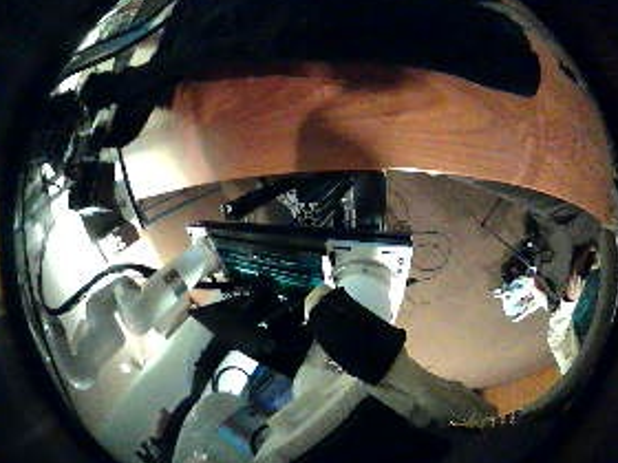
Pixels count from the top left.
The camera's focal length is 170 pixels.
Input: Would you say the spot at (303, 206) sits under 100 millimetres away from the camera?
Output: no
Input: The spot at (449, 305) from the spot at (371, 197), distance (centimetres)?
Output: Around 118.1 centimetres.
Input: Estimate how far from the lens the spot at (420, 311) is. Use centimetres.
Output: Estimated at 111.9 centimetres.
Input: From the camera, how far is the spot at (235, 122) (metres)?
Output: 0.172 metres from the camera.
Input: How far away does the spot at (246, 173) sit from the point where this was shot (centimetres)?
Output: Roughly 20.2 centimetres.
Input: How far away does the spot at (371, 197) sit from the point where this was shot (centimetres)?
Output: 57.2 centimetres, roughly.
